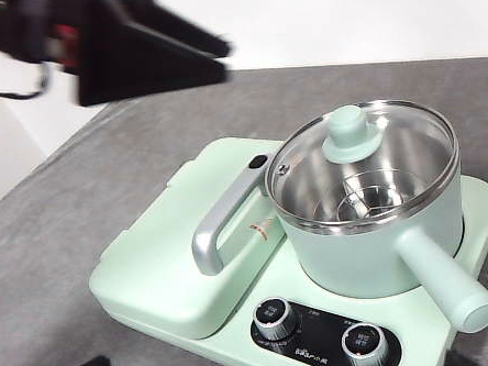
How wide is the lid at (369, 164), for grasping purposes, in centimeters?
9.7 centimeters

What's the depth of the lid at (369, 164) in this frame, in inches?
16.2 inches

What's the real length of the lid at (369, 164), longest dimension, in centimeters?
15.0 centimeters

